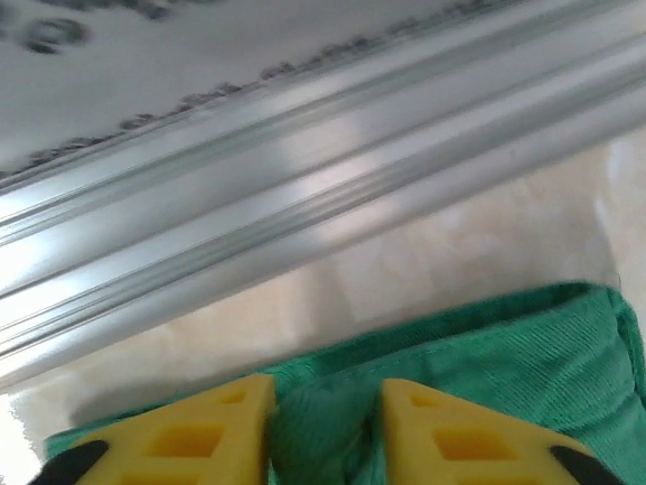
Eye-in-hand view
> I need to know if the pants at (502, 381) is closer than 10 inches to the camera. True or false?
True.
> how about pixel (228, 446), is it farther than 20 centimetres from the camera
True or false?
False.
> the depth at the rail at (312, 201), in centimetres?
Somewhere near 15.7 centimetres.
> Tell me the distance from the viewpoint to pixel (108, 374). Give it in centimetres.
13.9 centimetres.
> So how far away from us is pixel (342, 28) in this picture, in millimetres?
Approximately 157 millimetres.
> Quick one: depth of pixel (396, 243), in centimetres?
Its depth is about 15.4 centimetres.
